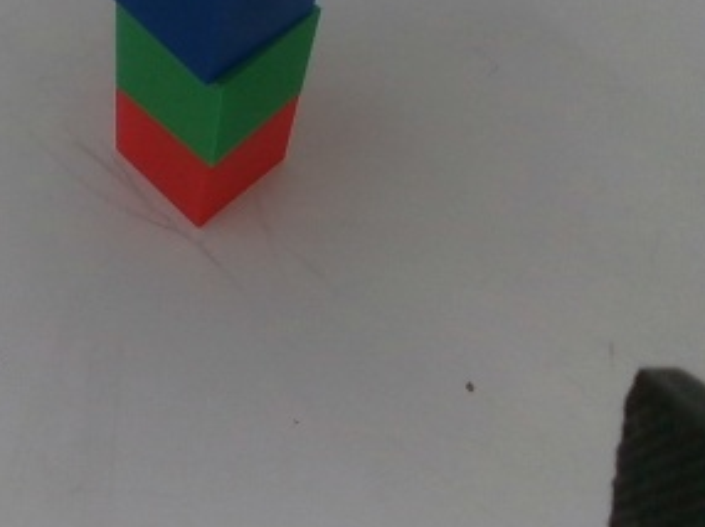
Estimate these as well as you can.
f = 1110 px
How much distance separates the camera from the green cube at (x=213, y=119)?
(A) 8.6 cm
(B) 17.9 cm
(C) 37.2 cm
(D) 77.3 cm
(C) 37.2 cm
